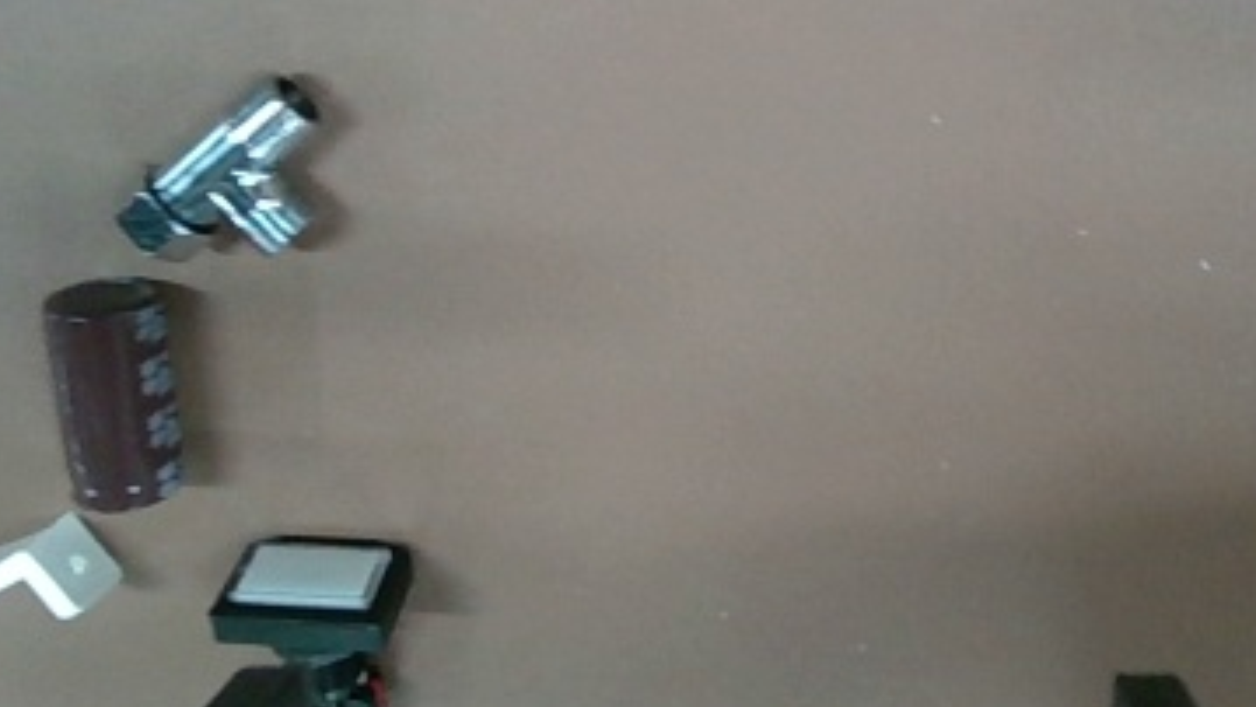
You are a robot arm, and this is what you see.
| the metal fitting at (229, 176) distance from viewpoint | 14.0 in |
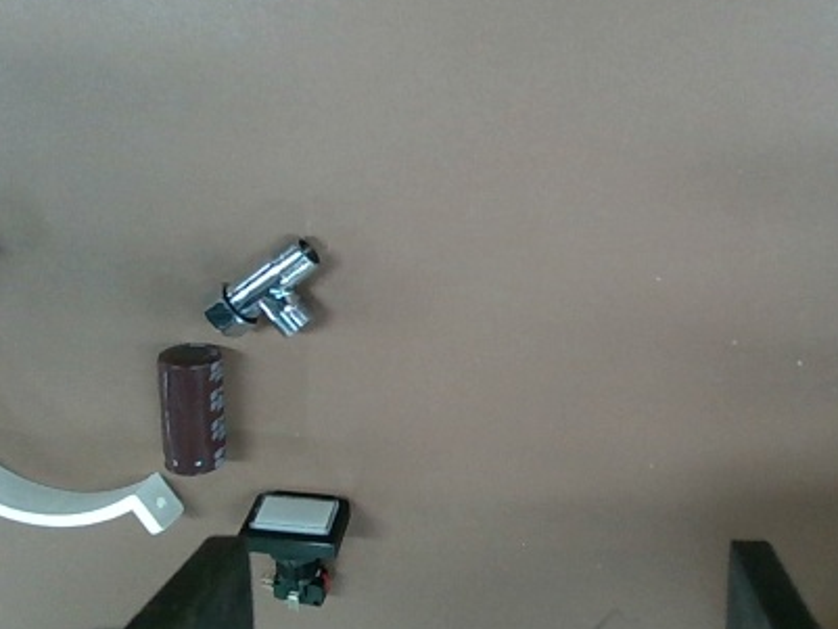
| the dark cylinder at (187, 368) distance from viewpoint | 15.4 in |
